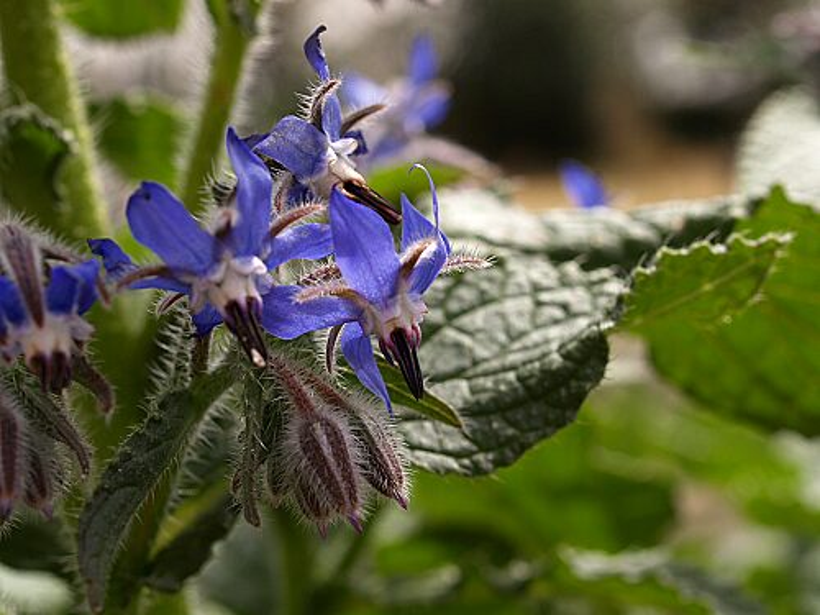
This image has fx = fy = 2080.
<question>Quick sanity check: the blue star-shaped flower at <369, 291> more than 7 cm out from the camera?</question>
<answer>yes</answer>
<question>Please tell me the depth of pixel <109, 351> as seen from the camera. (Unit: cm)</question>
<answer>25 cm</answer>
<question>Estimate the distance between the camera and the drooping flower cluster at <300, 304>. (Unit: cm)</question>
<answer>18 cm</answer>
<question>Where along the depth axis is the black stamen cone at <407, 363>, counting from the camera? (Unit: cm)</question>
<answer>19 cm</answer>
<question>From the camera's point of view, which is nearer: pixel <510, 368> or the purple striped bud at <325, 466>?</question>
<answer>the purple striped bud at <325, 466></answer>
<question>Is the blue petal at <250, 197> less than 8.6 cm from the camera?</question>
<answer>no</answer>
